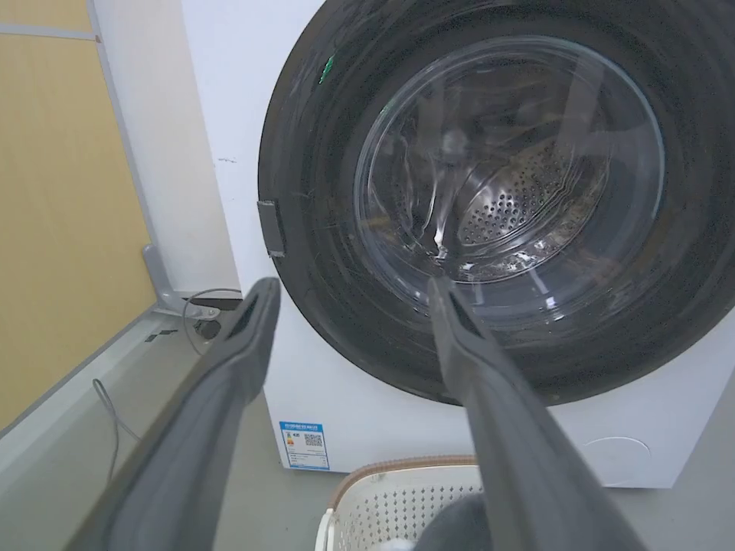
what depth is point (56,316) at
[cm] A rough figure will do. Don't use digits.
eighty-one centimetres
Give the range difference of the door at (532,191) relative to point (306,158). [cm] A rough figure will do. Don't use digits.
six centimetres
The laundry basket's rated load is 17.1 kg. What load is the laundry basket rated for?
17.1 kg
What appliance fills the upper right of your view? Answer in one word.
Washer
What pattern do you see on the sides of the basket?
The basket is covered in rows of small holes.
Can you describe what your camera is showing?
Two grey gripper fingers reach towards a white front-loading washing machine with a dark round door, with a pale laundry basket on the floor in front of it.
